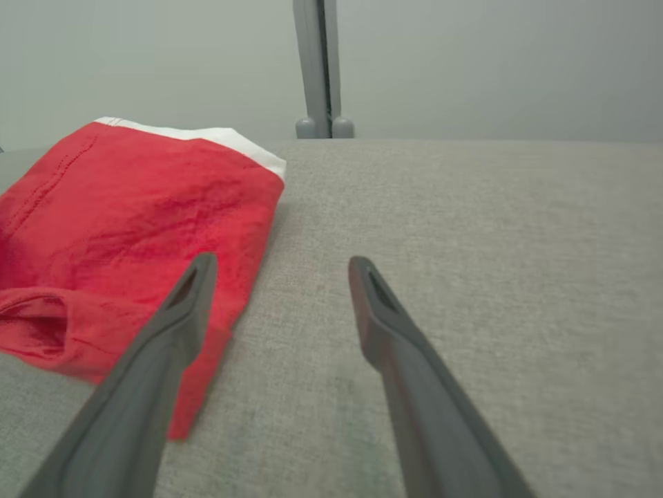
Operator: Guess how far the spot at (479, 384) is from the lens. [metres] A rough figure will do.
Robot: Around 0.15 metres.
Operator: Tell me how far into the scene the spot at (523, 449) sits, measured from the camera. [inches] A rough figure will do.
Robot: Approximately 5 inches.
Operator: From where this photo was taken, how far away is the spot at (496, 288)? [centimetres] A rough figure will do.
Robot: 19 centimetres, roughly.
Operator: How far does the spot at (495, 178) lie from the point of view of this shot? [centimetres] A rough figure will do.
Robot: The camera is 26 centimetres from the spot at (495, 178).
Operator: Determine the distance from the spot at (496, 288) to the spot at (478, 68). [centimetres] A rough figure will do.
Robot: It comes to 45 centimetres.
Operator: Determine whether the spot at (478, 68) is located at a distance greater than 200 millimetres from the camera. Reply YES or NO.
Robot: YES
